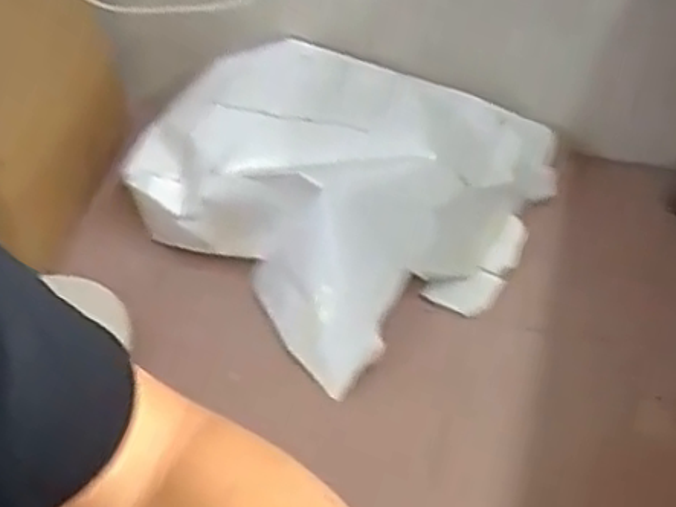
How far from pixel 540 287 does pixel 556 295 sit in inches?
1.06

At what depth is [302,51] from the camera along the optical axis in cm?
158.4

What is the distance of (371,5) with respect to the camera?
1573 millimetres

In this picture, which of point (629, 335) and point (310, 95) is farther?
point (310, 95)

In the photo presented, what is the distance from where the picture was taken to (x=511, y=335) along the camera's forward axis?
4.678ft

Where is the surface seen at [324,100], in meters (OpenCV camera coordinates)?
(-0.023, -0.257, 1.548)

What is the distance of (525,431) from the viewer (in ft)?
4.35

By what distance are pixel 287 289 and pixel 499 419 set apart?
378 millimetres

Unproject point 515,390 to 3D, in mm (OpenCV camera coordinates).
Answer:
(263, 203, 1371)

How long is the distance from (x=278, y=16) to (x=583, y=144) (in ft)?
1.93

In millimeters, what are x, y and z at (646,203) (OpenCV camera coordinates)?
(523, -84, 1566)

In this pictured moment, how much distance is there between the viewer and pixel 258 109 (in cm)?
157.9

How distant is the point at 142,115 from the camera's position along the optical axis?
6.025ft

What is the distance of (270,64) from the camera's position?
1576mm

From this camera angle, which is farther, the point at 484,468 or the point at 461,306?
the point at 461,306

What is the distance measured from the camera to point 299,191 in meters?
1.41

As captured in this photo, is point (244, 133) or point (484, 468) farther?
point (244, 133)

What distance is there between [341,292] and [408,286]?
11.0cm

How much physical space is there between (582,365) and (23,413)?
1181 millimetres

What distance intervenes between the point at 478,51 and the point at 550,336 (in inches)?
19.34

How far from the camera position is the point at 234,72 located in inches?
62.89
